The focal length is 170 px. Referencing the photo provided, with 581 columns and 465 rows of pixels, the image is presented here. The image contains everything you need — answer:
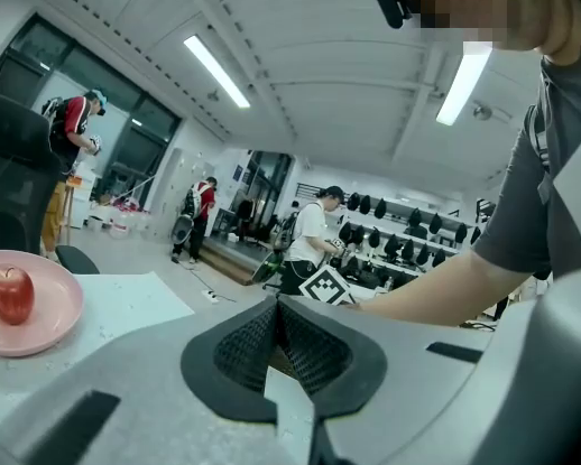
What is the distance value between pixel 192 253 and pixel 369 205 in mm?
2791

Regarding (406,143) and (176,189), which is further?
(176,189)

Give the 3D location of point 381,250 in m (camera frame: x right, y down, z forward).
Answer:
(1.247, 0.261, 2.225)

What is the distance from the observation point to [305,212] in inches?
59.02

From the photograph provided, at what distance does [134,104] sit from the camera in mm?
1783

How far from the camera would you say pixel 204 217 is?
8.245 feet

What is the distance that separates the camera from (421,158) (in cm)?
248.0

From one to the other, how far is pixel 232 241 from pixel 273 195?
7.117ft

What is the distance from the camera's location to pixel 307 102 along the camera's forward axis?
2.091m

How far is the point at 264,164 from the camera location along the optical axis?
510.3cm

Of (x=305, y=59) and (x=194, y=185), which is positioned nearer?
(x=305, y=59)

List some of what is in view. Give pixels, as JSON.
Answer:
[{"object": "red apple", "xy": [8, 294]}]

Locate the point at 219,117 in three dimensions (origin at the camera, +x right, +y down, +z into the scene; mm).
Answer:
(-1511, -2492, 2968)

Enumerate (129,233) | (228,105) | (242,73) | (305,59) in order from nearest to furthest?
(305,59)
(242,73)
(129,233)
(228,105)

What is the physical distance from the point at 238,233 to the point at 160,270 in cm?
328.3

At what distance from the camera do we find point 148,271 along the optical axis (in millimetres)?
1629

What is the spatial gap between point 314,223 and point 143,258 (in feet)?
7.459

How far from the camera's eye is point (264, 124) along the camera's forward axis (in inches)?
117.17
